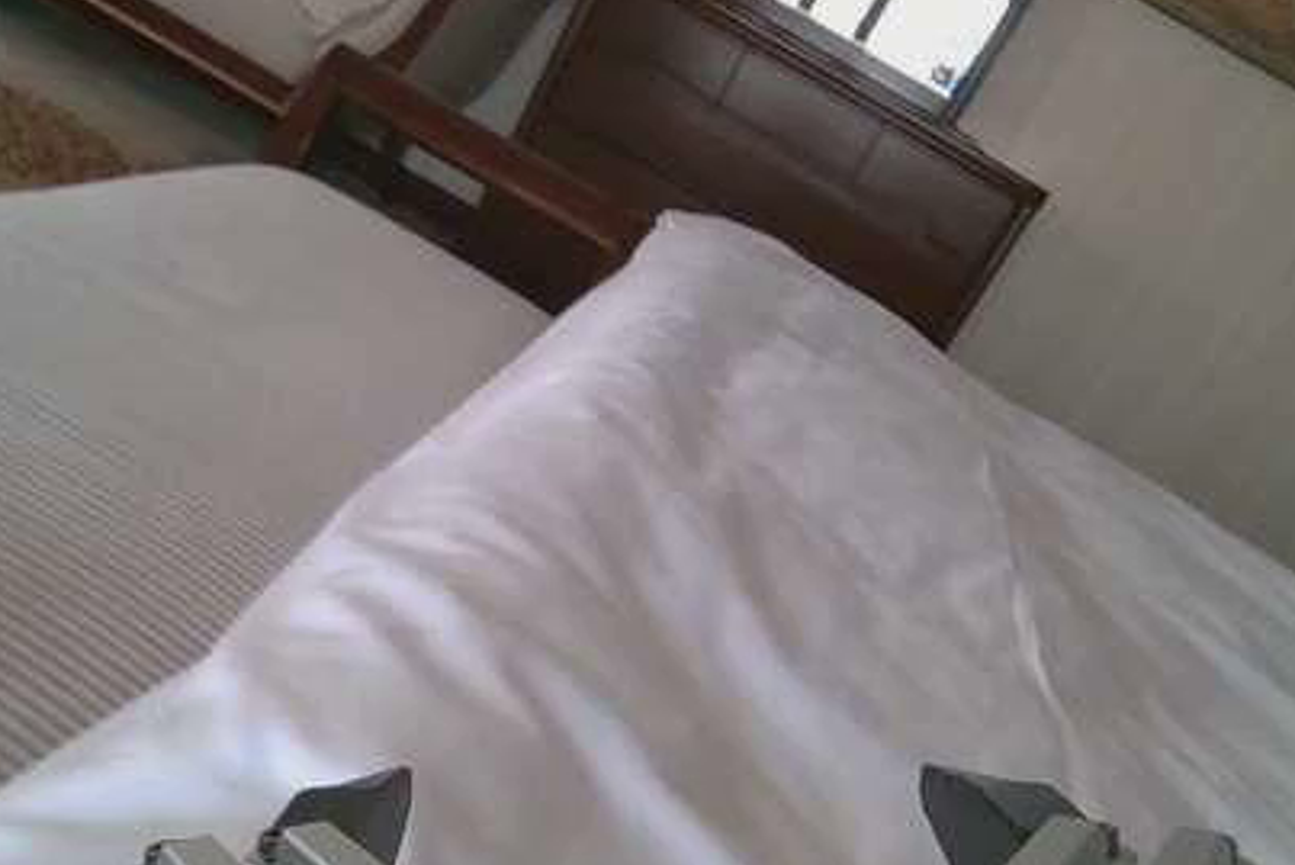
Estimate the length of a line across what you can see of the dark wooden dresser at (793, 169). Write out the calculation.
True span ≈ 113.9 cm
Opposite edges: (564, 37), (987, 281)
Span in pixels = √((987 - 564)² + (281 - 37)²) = 488 px
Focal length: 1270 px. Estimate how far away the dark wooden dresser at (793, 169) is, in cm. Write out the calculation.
Distance = focal length × true span / span in pixels = 1270 × 113.9 / 488 = 296.4 cm
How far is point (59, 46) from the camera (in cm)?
309.0
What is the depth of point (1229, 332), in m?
3.329
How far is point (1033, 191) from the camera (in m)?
2.878
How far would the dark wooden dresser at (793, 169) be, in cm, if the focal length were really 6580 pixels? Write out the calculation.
Distance = focal length × true span / span in pixels = 6580 × 113.9 / 488 = 1535.8 cm
